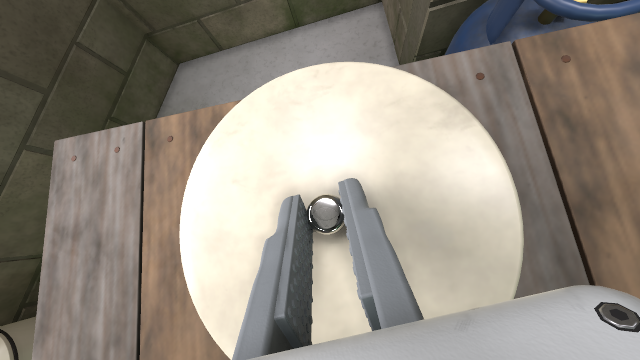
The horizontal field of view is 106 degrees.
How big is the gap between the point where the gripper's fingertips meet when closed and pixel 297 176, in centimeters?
1.8

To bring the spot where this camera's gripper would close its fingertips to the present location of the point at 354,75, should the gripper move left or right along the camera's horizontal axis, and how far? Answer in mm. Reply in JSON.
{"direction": "right", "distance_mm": 19}

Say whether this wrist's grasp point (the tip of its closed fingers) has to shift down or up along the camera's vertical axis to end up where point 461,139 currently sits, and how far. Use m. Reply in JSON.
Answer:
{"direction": "up", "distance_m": 0.029}

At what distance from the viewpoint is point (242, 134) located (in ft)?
0.523

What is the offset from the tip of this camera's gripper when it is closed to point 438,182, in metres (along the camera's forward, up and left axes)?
(-0.014, 0.006, -0.062)

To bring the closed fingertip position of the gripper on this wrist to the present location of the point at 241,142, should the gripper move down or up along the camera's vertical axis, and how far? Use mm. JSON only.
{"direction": "up", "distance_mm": 31}

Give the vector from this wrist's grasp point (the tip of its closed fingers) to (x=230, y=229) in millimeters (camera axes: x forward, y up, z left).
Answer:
(3, -24, 57)

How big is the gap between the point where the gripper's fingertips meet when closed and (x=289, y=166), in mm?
26

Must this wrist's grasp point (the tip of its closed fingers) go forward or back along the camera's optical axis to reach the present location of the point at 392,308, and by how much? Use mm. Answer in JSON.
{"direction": "back", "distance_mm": 89}

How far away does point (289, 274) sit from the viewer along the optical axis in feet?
0.261

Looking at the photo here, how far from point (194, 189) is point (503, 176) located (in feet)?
0.599

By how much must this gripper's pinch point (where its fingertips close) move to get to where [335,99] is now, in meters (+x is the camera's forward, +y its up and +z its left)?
(0.006, 0.057, -0.007)

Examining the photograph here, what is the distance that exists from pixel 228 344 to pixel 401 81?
18.4 centimetres

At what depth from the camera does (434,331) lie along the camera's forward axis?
1.56 inches

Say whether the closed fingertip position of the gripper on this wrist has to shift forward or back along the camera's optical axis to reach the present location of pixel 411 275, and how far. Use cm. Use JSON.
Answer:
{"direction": "back", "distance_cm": 2.0}

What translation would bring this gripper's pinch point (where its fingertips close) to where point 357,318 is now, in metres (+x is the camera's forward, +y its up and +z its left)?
(-0.019, -0.066, -0.017)

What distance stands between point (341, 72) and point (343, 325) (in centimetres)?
14.8

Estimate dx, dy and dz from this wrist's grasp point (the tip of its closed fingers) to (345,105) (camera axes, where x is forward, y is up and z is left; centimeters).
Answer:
(0.4, 5.3, -1.3)

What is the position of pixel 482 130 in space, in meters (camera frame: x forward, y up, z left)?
(0.134, 0.027, -0.090)

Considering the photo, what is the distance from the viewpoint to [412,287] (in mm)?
125
